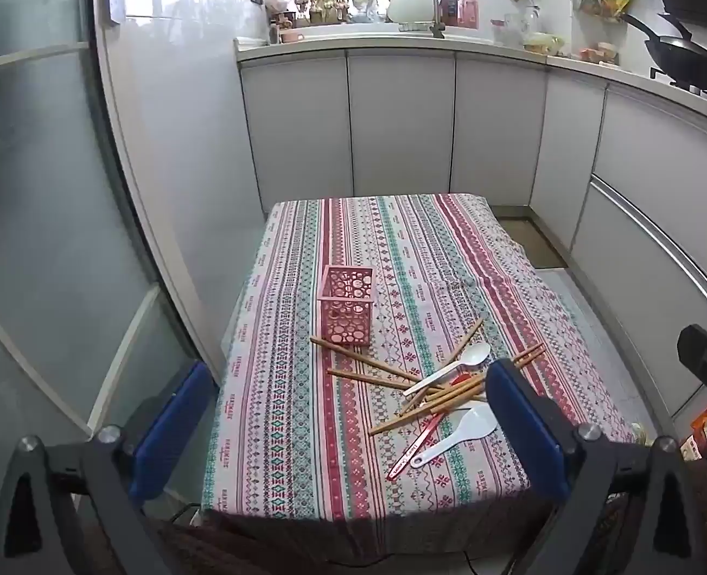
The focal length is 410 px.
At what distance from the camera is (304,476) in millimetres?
346

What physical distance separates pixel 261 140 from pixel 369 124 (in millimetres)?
410

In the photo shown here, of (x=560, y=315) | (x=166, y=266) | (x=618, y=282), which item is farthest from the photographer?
(x=618, y=282)

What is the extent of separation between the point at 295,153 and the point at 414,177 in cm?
46.8

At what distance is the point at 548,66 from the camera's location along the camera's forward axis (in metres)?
0.919

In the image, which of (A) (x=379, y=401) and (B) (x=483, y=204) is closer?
(A) (x=379, y=401)

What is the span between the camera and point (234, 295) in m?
1.040

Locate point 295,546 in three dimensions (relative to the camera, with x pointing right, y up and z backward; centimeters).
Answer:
(-8.0, -37.7, -37.7)

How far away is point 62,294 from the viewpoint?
0.248 metres

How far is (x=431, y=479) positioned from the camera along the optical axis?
34.0 centimetres

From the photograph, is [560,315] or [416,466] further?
[560,315]

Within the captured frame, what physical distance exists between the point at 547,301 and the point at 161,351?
66.0 centimetres

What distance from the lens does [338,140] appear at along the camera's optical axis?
3.800 ft

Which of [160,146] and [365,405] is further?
[160,146]

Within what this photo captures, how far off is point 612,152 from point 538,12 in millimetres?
1029

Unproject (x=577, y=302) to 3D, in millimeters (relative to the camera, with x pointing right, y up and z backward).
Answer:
(774, -63, -979)

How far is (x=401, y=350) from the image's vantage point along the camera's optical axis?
49.8cm

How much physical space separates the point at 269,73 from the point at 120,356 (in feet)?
3.476

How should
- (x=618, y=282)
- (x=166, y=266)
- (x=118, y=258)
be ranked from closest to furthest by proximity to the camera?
(x=118, y=258) → (x=166, y=266) → (x=618, y=282)

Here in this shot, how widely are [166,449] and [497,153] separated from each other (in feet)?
4.579

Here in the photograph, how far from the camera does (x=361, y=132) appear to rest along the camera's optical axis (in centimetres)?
114.1

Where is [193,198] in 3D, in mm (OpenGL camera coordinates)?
(-403, 221, -761)

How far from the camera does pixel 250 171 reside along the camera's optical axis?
3.830 feet
